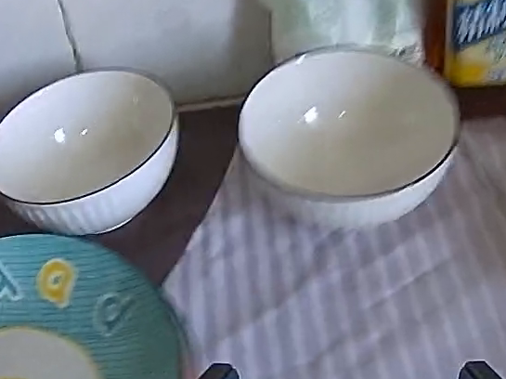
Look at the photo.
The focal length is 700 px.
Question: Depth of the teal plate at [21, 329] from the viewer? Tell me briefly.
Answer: The teal plate at [21, 329] appears at a camera distance of 33.8 centimetres.

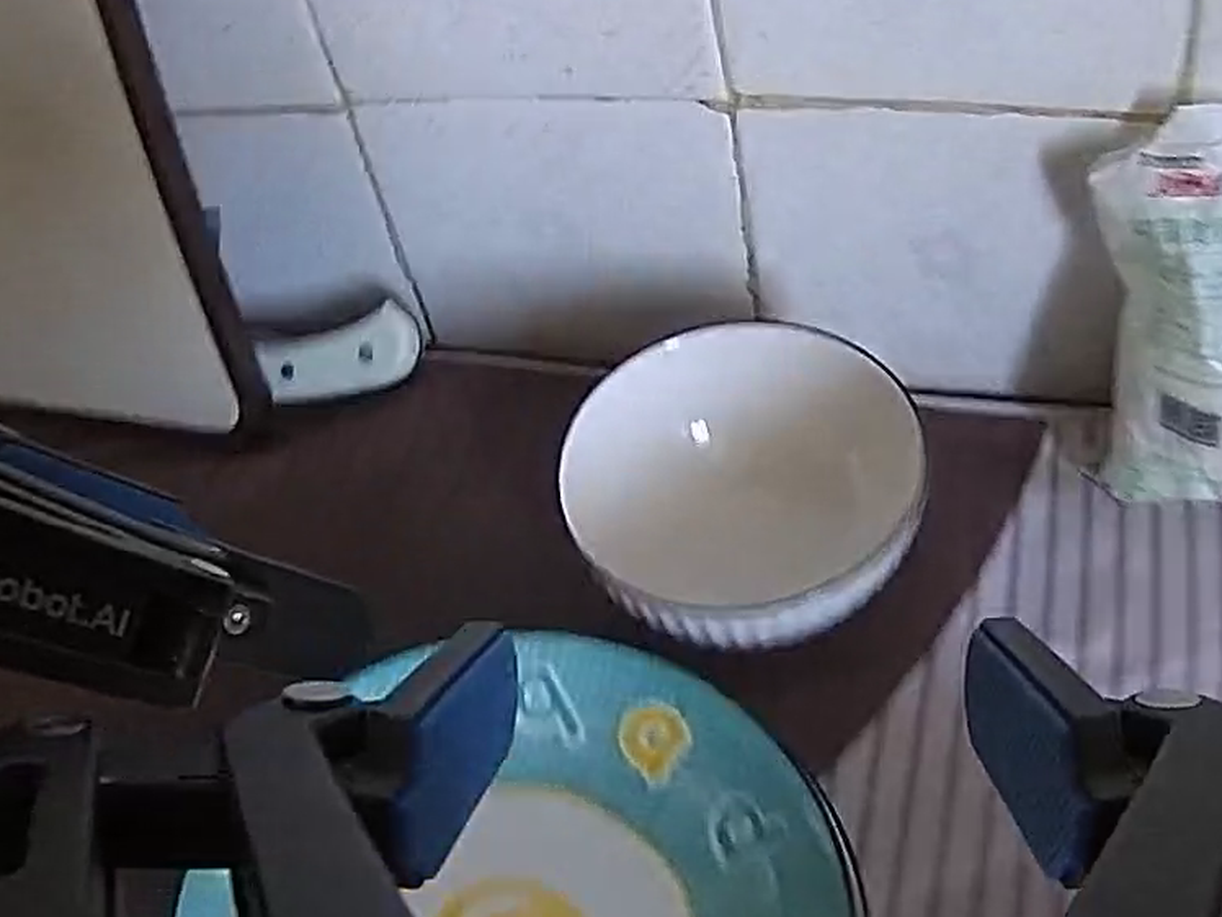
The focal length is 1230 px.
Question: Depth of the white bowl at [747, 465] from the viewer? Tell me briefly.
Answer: The white bowl at [747, 465] appears at a camera distance of 41.7 centimetres.

